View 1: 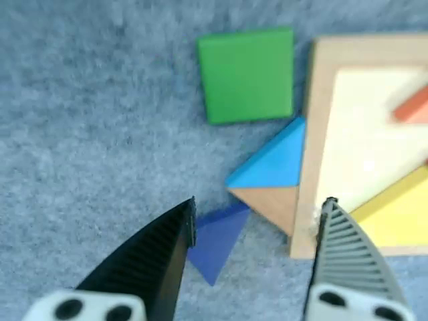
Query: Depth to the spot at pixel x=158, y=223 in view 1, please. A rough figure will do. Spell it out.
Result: Eleven centimetres
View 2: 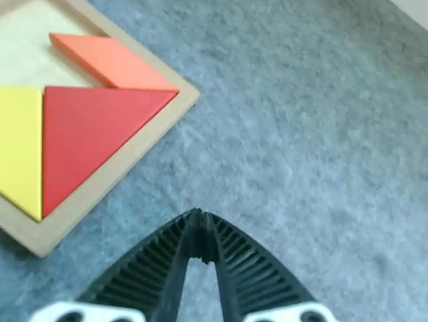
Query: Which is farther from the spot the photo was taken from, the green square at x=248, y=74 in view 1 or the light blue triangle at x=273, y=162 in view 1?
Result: The light blue triangle
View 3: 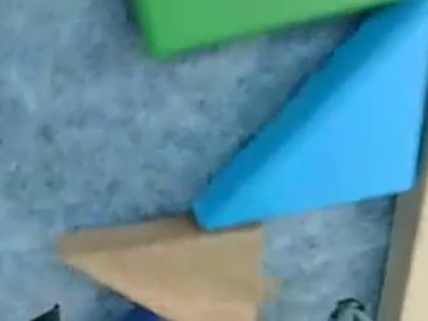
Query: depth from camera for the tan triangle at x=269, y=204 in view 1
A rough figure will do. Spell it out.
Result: Fifteen centimetres
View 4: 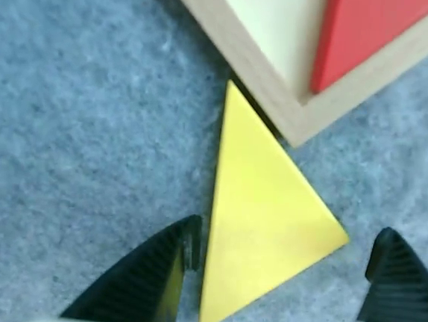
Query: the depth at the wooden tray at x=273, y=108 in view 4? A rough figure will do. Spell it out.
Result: Ten centimetres
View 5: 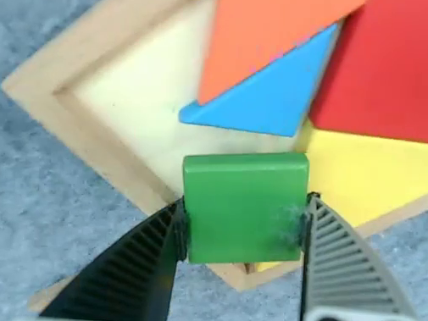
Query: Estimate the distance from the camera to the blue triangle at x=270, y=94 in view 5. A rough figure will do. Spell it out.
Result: Ten centimetres
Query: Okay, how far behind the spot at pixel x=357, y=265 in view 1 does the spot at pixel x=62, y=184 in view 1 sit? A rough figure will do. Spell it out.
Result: Seven centimetres
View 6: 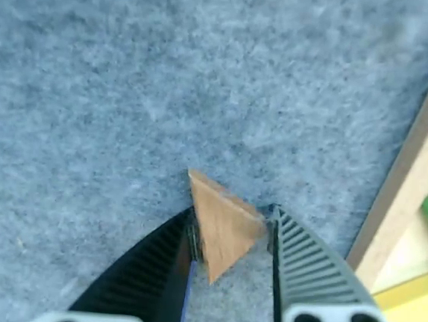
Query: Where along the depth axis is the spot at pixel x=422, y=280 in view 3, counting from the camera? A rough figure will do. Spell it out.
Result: Thirteen centimetres
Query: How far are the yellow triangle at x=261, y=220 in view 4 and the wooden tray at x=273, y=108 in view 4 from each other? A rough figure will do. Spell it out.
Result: Four centimetres
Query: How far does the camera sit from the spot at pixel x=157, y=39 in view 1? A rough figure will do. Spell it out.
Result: Twelve centimetres
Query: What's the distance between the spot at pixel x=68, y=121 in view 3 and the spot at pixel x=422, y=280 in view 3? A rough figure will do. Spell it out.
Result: Seven centimetres
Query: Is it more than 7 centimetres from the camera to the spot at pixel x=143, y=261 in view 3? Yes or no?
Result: Yes
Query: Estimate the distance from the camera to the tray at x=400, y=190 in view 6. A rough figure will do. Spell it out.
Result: Ten centimetres
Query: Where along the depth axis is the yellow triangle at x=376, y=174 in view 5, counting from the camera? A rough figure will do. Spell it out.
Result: Twelve centimetres
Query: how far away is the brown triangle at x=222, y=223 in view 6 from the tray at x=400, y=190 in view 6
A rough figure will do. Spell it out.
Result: Six centimetres
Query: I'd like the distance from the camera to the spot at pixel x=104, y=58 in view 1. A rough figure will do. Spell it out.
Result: Twelve centimetres
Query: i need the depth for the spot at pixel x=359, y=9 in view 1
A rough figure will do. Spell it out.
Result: Eleven centimetres
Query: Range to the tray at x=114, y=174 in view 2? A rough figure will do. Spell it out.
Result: Fourteen centimetres
